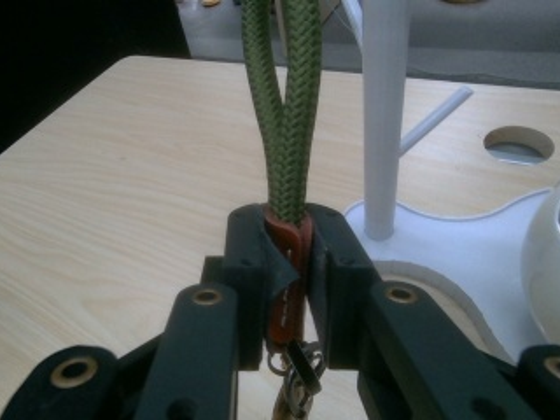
### Is the small metal clasp at (301, 364) more in the foreground than the side peg at (438, 111)?
Yes

### What's the z-distance of point (265, 319) from the camera in cm?
8.0 cm

### Tell me the distance from the viewpoint to point (7, 256). (Unit: cm)
33.8 cm

### Tell which is farther away: point (60, 116) or point (335, 128).
Point (60, 116)

